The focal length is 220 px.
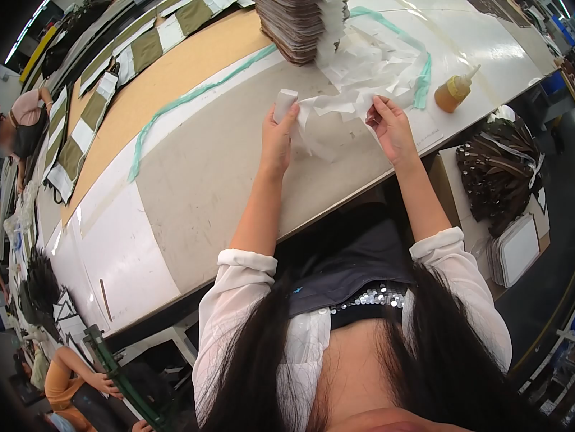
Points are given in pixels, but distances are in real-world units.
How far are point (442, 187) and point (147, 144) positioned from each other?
2.514ft

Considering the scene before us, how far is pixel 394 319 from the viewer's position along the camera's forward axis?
220 mm

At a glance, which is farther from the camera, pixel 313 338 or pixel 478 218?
pixel 478 218

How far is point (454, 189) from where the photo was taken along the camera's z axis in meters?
0.41

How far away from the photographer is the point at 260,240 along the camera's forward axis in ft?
1.24

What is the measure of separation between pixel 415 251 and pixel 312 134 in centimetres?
31.6

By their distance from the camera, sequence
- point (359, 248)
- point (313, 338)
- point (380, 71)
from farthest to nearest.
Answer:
point (359, 248) > point (380, 71) > point (313, 338)

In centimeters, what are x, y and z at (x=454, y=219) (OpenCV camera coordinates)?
(40.5, 0.9, 42.7)

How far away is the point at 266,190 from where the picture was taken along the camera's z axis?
14.47 inches

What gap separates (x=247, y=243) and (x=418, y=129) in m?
0.44

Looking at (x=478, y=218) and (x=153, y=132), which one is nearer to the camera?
(x=478, y=218)

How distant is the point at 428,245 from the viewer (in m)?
0.34

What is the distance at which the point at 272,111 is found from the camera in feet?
1.17

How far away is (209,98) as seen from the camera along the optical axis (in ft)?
1.52

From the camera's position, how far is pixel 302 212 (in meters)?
0.43

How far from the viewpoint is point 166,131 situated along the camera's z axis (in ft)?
1.56

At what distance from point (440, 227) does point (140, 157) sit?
28.01 inches

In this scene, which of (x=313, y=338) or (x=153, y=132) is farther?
(x=153, y=132)

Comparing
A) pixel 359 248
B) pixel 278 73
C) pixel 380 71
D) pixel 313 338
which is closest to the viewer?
pixel 313 338

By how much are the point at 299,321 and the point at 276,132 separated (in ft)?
0.95

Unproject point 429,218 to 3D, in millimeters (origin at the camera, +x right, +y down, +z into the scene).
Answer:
(250, 6, 332)

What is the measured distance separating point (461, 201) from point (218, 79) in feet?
2.19

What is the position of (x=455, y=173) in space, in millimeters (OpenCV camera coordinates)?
(402, -103, 414)
